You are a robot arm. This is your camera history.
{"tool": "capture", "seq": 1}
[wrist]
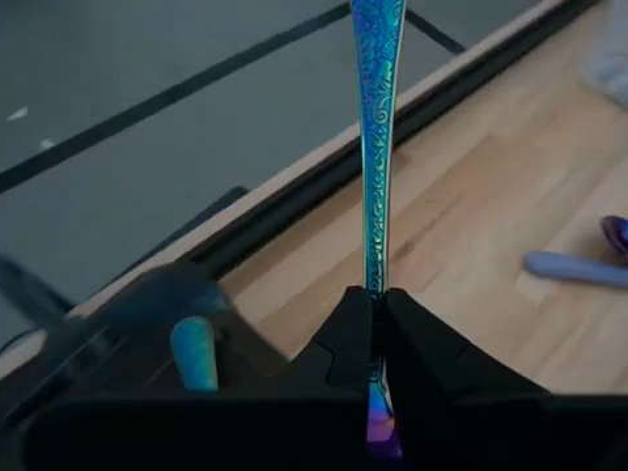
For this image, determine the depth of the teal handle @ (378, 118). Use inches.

3.9 inches

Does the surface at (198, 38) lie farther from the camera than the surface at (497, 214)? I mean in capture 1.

Yes

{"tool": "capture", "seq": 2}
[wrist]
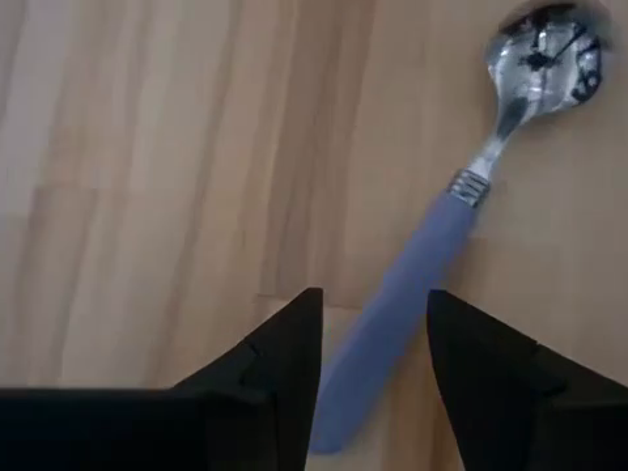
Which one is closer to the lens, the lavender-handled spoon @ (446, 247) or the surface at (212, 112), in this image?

The lavender-handled spoon @ (446, 247)

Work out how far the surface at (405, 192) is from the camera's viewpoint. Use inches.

5.3 inches

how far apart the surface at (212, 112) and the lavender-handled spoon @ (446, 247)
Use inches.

3.7 inches

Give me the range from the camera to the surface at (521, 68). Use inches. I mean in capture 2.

5.0 inches

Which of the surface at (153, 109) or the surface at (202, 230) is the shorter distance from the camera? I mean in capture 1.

The surface at (202, 230)

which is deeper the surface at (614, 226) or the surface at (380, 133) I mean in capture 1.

The surface at (614, 226)

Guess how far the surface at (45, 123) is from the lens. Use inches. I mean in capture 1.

56.0 inches

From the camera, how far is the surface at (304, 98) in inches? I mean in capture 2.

5.9 inches

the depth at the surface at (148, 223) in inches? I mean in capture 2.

6.0 inches

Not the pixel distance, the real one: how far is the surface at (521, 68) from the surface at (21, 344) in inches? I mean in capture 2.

7.6 inches

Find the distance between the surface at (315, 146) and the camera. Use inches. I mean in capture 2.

5.7 inches

